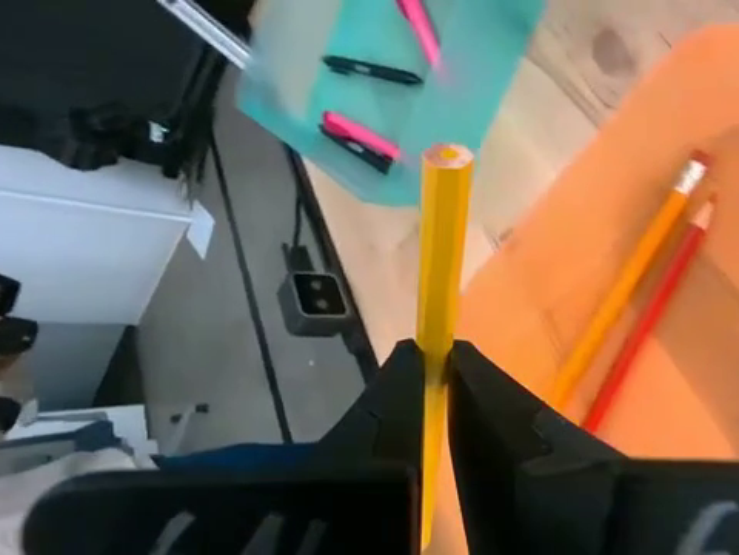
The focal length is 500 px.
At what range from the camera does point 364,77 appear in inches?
16.91

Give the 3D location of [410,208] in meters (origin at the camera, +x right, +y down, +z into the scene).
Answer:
(0.031, -0.051, 0.373)

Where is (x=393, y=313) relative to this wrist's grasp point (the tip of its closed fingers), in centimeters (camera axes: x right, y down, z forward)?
(0.3, 0.9, 27.1)

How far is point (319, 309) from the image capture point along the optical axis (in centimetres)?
38.9

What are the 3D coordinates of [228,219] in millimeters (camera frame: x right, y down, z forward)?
(-801, -330, 2882)

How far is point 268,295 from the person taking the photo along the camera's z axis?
2.420 metres

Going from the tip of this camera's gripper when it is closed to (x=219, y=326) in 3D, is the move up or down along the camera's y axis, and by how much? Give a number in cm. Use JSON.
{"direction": "down", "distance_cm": 25.3}

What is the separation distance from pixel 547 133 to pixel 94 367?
451.7cm

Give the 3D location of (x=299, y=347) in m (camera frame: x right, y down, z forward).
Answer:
(-0.297, 0.300, 2.150)

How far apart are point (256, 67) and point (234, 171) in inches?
100.27

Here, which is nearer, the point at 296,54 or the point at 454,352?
the point at 454,352

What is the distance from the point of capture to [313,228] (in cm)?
47.4

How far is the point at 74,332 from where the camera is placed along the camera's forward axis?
3.738 m

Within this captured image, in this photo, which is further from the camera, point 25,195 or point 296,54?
point 25,195

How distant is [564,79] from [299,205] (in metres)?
0.283

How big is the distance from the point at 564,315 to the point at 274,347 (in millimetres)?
2144

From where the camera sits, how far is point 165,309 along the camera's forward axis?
3.578m

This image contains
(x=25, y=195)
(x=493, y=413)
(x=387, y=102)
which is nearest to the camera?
(x=493, y=413)

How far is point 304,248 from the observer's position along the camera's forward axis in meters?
0.446

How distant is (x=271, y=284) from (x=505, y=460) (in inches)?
94.08

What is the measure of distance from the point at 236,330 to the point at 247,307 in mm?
175

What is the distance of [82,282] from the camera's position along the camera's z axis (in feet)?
11.256

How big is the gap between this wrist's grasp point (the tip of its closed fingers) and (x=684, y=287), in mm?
174

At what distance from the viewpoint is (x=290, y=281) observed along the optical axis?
0.392 m

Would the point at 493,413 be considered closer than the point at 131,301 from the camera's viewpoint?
Yes

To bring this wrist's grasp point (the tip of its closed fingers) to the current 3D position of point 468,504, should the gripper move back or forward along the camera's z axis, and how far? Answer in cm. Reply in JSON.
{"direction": "back", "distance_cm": 3.0}

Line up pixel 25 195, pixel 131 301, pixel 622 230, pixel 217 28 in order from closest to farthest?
pixel 622 230 < pixel 217 28 < pixel 25 195 < pixel 131 301
